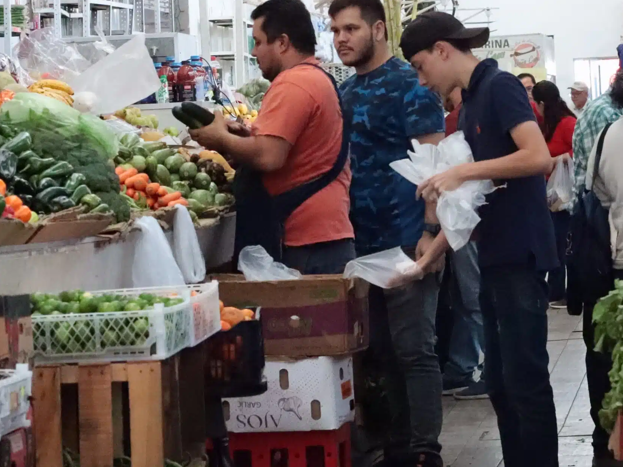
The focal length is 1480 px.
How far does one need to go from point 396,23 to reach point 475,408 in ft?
14.1

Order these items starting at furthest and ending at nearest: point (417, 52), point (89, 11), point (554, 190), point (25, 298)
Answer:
point (89, 11) → point (554, 190) → point (417, 52) → point (25, 298)

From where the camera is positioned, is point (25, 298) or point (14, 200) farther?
point (14, 200)

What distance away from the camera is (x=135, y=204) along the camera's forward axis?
5.80 meters

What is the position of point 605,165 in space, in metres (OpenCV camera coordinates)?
(1.06, -0.24, 5.30)

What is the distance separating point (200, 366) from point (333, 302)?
1025 mm

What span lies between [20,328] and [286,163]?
1.92 metres

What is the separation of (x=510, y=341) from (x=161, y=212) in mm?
1667

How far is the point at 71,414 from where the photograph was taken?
12.3ft

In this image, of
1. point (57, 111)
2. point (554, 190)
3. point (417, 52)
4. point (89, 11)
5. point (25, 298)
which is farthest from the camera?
point (89, 11)

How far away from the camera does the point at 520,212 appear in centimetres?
473

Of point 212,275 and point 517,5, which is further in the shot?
point 517,5

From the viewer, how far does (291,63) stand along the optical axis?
17.8 ft

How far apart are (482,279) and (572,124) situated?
15.3ft

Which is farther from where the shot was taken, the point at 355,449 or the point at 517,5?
the point at 517,5

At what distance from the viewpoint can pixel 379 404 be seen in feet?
20.0

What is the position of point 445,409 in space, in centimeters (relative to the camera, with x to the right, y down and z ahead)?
(68, 89, 757)

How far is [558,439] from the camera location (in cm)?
626

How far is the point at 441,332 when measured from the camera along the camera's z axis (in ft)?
25.5

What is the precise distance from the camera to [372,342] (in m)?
5.95

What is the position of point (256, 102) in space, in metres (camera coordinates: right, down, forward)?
(-0.45, -1.06, 12.02)

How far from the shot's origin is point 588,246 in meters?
5.76

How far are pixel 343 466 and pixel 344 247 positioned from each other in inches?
32.0
